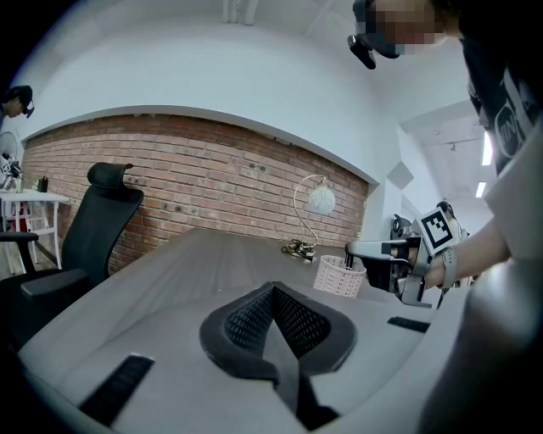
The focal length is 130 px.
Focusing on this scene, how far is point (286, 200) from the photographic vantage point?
0.86m

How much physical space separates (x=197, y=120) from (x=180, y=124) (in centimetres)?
11.6

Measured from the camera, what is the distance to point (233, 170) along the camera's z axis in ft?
2.45

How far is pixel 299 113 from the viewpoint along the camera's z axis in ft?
2.33

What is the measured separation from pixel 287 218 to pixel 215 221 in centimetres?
46.4

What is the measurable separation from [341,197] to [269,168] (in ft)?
2.18

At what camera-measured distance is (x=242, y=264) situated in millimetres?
374

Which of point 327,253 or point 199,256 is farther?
point 327,253

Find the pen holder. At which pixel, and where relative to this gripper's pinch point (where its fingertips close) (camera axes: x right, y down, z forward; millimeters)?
(338,276), offset (100, 43, 71)

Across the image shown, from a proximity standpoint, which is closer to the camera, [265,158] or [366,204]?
[265,158]

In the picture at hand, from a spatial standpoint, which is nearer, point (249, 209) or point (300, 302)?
point (300, 302)

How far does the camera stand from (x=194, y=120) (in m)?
0.64

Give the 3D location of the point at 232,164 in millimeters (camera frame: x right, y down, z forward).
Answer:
(-246, -329, 741)

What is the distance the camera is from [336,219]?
1.01 metres

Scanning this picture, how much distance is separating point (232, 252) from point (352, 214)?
109.2 centimetres

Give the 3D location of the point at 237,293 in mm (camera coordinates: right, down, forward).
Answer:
(-69, 154, 229)

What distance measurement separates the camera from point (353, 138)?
2.828 feet

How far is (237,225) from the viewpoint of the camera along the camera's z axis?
774 mm
